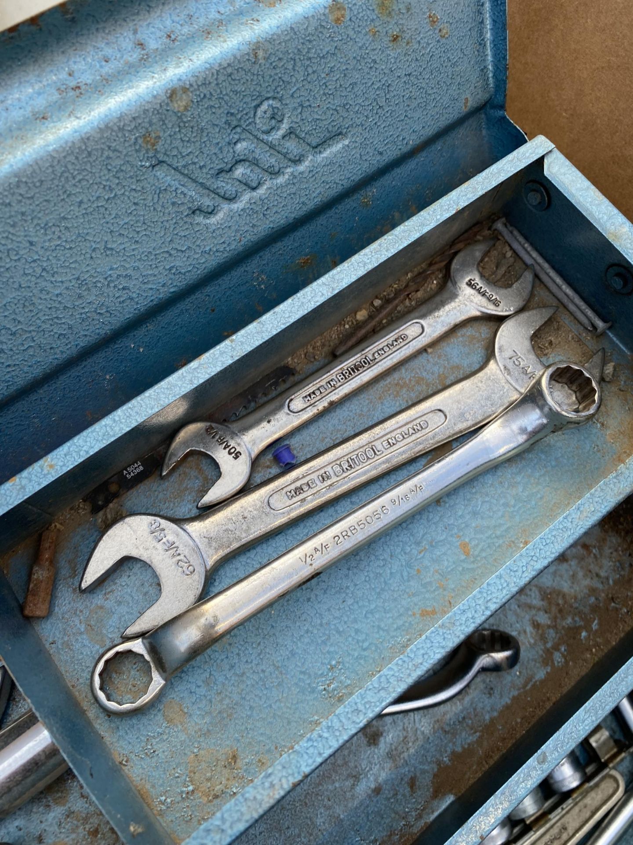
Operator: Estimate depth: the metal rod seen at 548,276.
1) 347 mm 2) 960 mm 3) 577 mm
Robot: 1
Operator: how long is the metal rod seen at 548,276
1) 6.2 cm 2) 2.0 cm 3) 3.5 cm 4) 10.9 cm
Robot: 1
